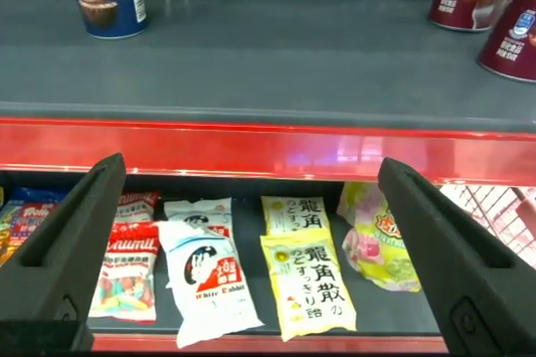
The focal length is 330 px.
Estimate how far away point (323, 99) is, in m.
0.222
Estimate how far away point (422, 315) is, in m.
0.487
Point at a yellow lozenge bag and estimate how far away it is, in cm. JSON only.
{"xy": [316, 310], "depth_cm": 46.7}
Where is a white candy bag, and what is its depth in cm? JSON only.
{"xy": [208, 285], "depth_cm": 47.4}
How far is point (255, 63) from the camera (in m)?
0.262
